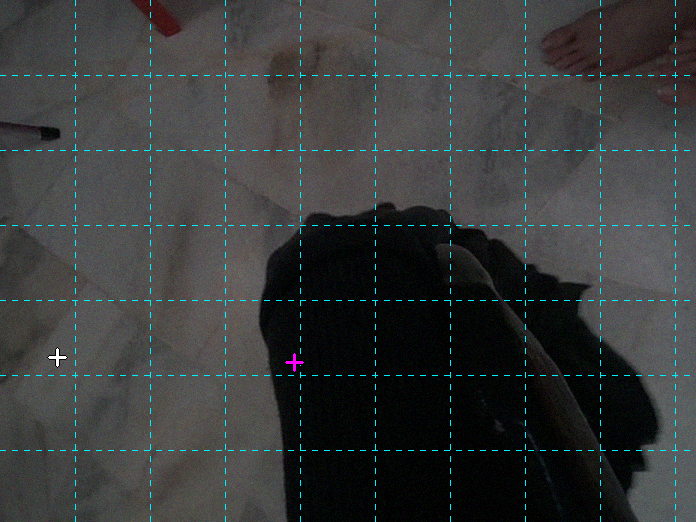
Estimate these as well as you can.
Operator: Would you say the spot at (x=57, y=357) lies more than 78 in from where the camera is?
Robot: no
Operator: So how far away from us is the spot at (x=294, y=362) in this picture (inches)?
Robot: 2.6
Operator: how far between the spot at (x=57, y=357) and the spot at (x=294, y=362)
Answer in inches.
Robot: 40.5
